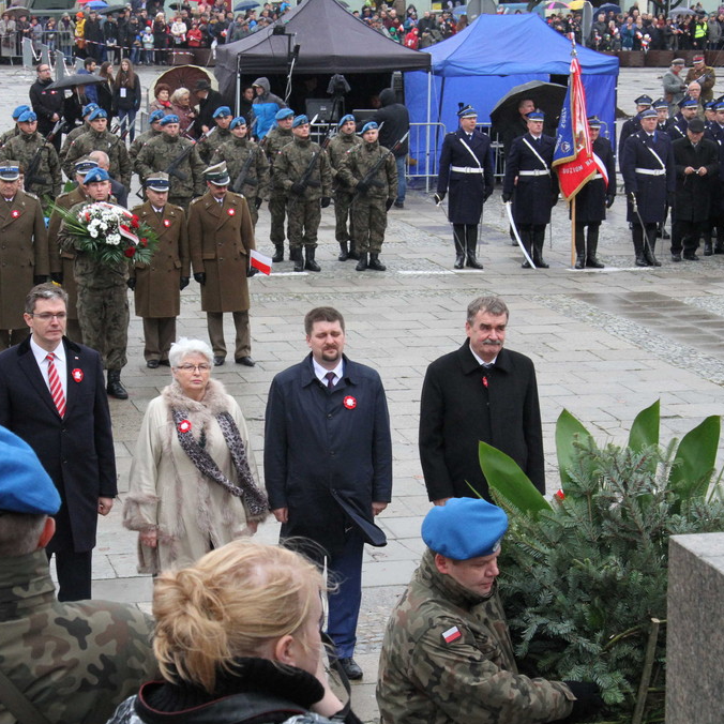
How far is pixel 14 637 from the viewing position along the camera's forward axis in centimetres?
252

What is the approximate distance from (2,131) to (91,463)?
2228 cm

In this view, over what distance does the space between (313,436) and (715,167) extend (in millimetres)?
12064

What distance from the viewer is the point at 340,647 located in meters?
5.54

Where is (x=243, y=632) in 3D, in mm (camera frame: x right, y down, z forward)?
(-199, 455, 2154)

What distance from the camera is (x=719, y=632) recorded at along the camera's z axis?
114 inches

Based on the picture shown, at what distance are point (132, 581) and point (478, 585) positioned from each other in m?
3.55

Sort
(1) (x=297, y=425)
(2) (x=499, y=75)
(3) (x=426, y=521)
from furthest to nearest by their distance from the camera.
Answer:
(2) (x=499, y=75), (1) (x=297, y=425), (3) (x=426, y=521)

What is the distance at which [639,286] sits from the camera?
14819 millimetres

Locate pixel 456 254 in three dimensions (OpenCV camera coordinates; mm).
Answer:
(1182, -1342, 15985)

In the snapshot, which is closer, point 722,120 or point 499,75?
point 722,120

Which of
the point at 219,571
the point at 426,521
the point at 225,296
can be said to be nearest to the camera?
the point at 219,571

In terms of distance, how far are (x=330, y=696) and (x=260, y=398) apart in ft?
25.5

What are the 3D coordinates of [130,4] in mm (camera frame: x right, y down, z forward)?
(-7939, -12229, 43890)

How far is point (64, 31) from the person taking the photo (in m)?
39.6

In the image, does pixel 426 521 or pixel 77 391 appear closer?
pixel 426 521

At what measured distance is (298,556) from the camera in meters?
2.31

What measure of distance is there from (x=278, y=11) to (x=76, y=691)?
4067 cm

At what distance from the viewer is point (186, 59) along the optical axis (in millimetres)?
39639

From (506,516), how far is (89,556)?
2.91 metres

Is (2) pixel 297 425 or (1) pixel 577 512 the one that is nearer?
(1) pixel 577 512

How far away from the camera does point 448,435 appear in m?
5.76

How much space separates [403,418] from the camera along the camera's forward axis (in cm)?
949
